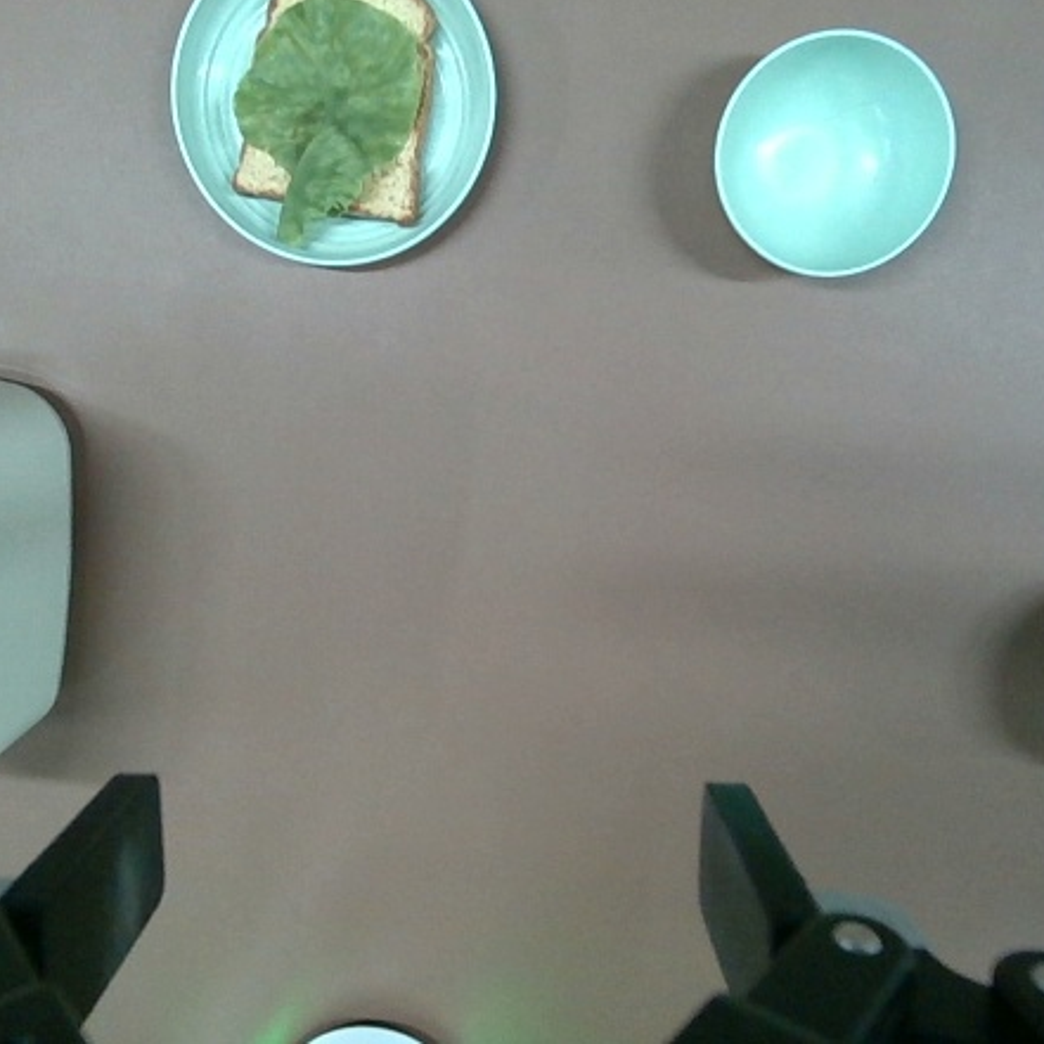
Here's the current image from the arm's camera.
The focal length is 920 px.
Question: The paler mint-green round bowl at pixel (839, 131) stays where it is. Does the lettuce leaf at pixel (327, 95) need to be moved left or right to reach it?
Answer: Right

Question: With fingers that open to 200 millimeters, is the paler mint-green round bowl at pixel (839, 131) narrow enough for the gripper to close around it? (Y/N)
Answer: Y

